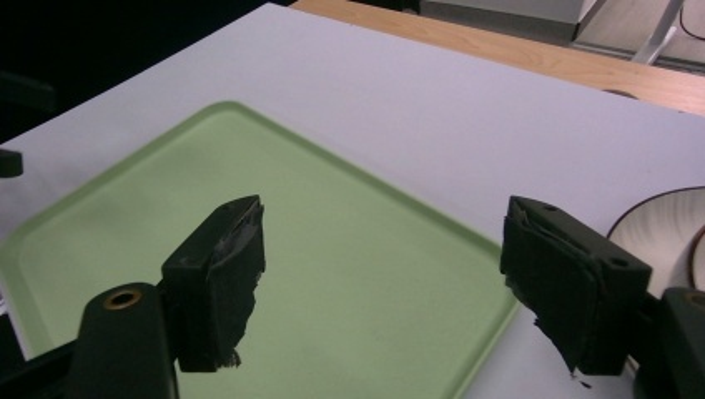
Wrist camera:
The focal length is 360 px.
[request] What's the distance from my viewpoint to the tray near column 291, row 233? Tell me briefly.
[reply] Close to 12in.
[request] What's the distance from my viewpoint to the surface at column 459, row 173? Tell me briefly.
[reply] Close to 12in.
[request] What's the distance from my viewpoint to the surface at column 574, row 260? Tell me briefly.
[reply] Close to 3in.
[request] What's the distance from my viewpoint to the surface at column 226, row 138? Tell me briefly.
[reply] Close to 15in.
